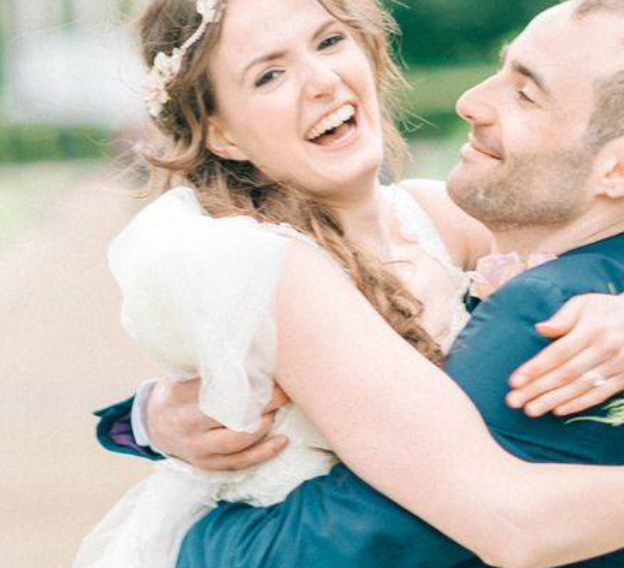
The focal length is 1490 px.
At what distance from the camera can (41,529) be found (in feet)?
24.5

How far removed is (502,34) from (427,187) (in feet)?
91.5

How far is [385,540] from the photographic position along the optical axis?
2128 mm

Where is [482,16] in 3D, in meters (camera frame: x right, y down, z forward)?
(3.50, -5.50, 30.33)

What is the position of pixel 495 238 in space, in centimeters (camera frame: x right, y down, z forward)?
(31, -8, 254)

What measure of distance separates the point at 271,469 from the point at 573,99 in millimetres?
755

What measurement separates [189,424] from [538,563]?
66 centimetres

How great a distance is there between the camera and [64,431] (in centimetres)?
925

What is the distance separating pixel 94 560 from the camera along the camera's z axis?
292 cm

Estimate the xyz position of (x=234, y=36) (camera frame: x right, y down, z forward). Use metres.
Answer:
(-0.13, -0.42, 2.53)

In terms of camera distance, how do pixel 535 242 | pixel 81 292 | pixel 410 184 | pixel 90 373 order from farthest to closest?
1. pixel 81 292
2. pixel 90 373
3. pixel 410 184
4. pixel 535 242

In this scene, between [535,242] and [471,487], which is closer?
[471,487]

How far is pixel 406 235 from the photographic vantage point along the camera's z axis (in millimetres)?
2891

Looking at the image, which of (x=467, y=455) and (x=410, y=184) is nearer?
(x=467, y=455)

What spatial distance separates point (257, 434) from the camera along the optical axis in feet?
7.61

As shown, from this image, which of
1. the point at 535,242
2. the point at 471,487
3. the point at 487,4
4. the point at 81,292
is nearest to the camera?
the point at 471,487

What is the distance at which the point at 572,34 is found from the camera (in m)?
2.34

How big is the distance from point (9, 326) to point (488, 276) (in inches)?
422

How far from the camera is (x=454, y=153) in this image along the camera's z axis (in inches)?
680

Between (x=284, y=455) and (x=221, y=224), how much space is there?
1.28 feet

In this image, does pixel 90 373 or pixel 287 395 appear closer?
pixel 287 395

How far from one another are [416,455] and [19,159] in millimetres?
27087

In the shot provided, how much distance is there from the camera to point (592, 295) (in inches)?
87.5
